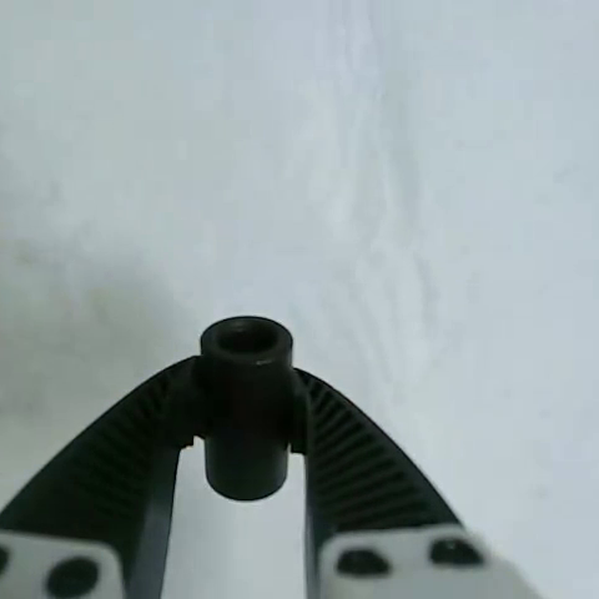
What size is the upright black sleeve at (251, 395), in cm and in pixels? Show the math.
Actual size ~ 4.4 cm
Edges: (248, 318), (257, 500)
Size in pixels = sqrt((257 - 248)**2 + (500 - 318)**2) = 182 px
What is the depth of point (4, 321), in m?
0.184
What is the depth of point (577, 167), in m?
0.184
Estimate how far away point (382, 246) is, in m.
0.184
